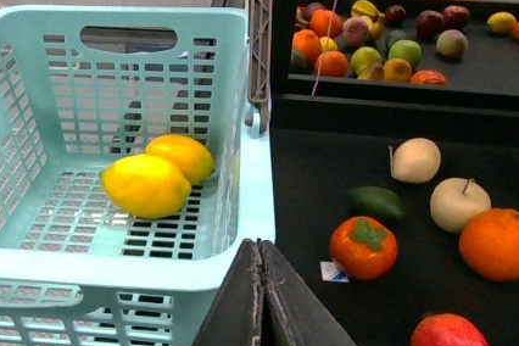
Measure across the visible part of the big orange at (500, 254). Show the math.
Physical span ≈ 9.5 cm
Endpoints: (500, 208), (500, 280)
Apparent span = 280 − 208 = 72 px
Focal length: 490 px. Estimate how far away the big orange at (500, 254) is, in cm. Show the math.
Depth = focal length × physical span / apparent span = 490 × 9.5 / 72 = 64.7 cm
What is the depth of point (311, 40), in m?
1.235
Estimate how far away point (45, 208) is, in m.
0.518
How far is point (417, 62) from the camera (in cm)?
126.8
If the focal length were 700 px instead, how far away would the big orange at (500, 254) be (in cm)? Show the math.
Depth = focal length × physical span / apparent span = 700 × 9.5 / 72 = 92.4 cm
